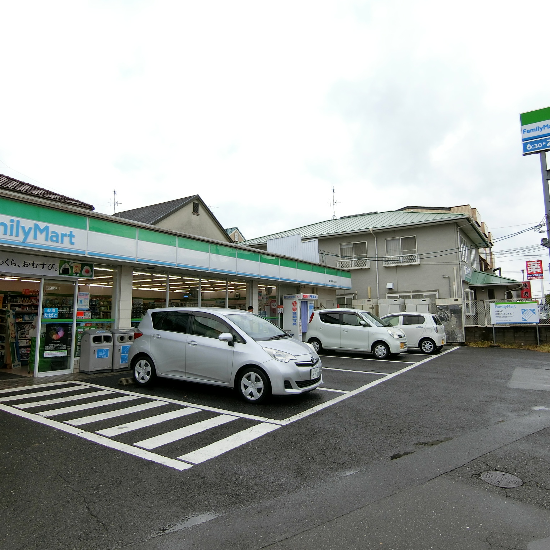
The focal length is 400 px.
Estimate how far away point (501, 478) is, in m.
3.644
